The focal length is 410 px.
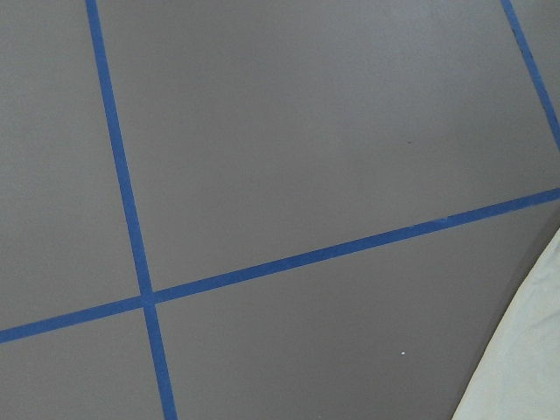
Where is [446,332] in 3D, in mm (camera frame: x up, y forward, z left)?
(-102, 347, -142)

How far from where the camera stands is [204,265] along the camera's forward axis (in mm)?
347

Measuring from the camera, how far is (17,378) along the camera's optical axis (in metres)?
0.324

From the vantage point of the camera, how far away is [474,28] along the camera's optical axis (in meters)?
0.401

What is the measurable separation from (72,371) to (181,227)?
0.471 feet

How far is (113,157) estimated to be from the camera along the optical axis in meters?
0.359

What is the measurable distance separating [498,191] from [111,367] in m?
0.369

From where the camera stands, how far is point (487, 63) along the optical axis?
0.395 metres

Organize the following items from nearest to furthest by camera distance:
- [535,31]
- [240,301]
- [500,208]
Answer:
[240,301] < [500,208] < [535,31]

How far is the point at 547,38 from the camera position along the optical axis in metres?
0.405

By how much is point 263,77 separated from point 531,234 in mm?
283

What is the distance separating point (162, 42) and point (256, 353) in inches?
11.59

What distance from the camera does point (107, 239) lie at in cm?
34.7

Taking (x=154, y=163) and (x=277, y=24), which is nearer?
(x=154, y=163)

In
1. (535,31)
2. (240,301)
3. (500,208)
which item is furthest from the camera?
(535,31)

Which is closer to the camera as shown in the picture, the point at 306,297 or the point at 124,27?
the point at 306,297

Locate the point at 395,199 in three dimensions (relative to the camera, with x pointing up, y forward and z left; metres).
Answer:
(0.012, 0.366, -0.103)

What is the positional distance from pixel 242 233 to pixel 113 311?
124 millimetres

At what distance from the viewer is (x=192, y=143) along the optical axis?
365mm

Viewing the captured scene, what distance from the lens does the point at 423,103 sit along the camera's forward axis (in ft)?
1.259

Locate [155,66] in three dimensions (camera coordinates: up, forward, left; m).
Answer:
(0.135, 0.376, 0.116)

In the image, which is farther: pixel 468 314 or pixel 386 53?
pixel 386 53

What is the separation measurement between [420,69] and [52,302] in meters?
0.390
